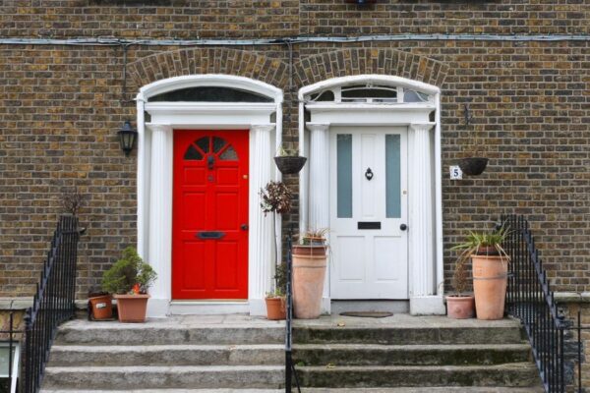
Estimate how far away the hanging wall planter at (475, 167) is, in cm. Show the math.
Edge pixels: (458, 164), (487, 164)
True size: about 32.7 cm
Size in pixels = 487 - 458 = 29 px
Focal length: about 690 px
Depth = focal length * true size / size in pixels = 690 * 32.7 / 29 = 778.0 cm
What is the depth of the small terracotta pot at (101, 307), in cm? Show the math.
Edge pixels: (100, 294), (100, 320)
True size: about 28.8 cm
Size in pixels = 320 - 294 = 26 px
Depth = focal length * true size / size in pixels = 690 * 28.8 / 26 = 764.3 cm
